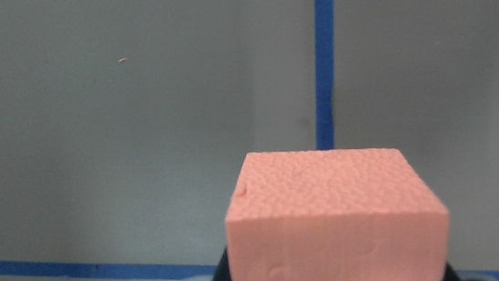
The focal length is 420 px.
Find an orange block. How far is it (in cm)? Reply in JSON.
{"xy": [338, 232], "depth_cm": 10.7}
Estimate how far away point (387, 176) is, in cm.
13.1
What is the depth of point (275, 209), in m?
0.110
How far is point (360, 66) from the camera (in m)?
0.229
